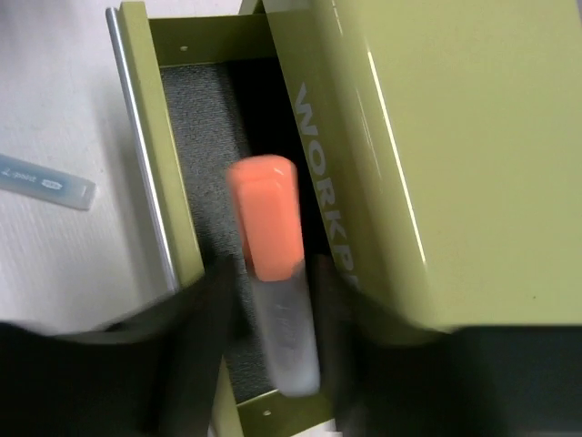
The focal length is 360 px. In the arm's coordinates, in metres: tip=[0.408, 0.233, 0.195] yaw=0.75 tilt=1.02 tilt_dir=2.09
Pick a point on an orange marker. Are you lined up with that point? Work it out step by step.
Orange marker: pixel (261, 181)
Where the gripper would land, going straight down: (276, 263)
Gap right in the image: about -0.014 m
Gap up in the image: about 0.028 m
Image right, in the arm's axes = (cos(yaw), sin(yaw)) = (cos(0.75), sin(0.75)) = (0.732, 0.682)
Image up, in the arm's axes = (-sin(yaw), cos(yaw)) = (-0.682, 0.732)
Move = gap right * image right + gap up * image up = -0.014 * (0.732, 0.682) + 0.028 * (-0.682, 0.732) = (-0.029, 0.011) m
Goal = tip + move = (0.408, 0.233) + (-0.029, 0.011) = (0.379, 0.244) m
Length of the move = sqrt((-0.029)^2 + 0.011^2) = 0.031 m
Lined up (within 0.02 m)? 0.031 >= 0.02, so no
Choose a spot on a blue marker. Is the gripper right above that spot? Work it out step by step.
Blue marker: pixel (23, 177)
Where the gripper would land, going straight down: (276, 263)
Gap right in the image: about -0.146 m
Gap up in the image: about 0.059 m
Image right, in the arm's axes = (cos(yaw), sin(yaw)) = (cos(0.75), sin(0.75)) = (0.732, 0.682)
Image up, in the arm's axes = (-sin(yaw), cos(yaw)) = (-0.682, 0.732)
Move = gap right * image right + gap up * image up = -0.146 * (0.732, 0.682) + 0.059 * (-0.682, 0.732) = (-0.147, -0.056) m
Goal = tip + move = (0.408, 0.233) + (-0.147, -0.056) = (0.261, 0.177) m
Length of the move = sqrt((-0.147)^2 + (-0.056)^2) = 0.157 m
Lined up (within 0.02 m)? 0.157 >= 0.02, so no
